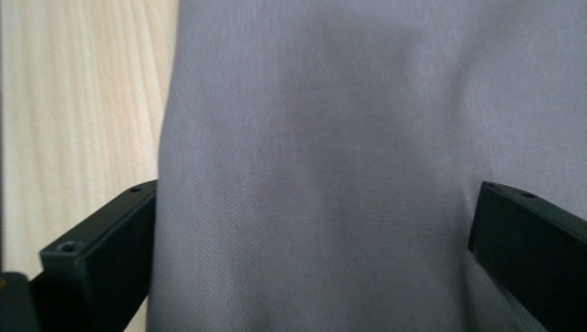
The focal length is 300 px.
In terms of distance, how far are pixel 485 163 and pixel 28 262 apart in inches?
5.79

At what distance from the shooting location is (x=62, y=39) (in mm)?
126

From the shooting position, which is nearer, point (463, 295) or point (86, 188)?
point (463, 295)

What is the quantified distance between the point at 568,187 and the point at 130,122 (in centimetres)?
14.8

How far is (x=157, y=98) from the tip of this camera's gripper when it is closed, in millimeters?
71

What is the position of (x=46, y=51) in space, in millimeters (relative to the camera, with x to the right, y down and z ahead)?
(-102, -47, 124)

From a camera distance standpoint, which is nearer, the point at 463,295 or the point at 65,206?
the point at 463,295

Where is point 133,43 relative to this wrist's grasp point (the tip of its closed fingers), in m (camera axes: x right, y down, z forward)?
(-0.076, -0.058, 0.013)

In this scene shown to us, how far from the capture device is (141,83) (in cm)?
12.0

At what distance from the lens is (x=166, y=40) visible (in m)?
0.127

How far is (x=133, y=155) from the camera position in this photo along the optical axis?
0.365 ft

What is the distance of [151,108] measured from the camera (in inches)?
4.61

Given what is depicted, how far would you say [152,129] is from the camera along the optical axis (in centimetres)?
11.5

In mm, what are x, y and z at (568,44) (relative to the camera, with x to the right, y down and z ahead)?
(88, -39, 96)

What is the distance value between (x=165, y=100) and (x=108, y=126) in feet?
0.076

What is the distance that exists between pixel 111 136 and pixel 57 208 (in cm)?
3.1

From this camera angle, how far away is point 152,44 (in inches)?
4.95

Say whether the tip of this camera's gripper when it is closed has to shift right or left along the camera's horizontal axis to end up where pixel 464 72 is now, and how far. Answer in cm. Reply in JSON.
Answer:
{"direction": "right", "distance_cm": 4.5}

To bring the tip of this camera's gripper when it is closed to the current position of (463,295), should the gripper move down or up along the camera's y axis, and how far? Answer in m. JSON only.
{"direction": "down", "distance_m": 0.029}

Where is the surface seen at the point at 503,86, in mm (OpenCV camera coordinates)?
(66, -25, 94)

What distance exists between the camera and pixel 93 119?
4.54 inches

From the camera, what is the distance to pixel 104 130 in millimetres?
114

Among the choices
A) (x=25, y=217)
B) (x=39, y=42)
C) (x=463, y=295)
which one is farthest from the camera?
(x=39, y=42)

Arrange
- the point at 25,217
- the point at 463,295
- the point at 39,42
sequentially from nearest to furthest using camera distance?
the point at 463,295 → the point at 25,217 → the point at 39,42

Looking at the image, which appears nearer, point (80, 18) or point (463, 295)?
point (463, 295)

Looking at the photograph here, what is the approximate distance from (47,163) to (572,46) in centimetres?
18.4

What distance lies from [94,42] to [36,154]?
0.051 meters
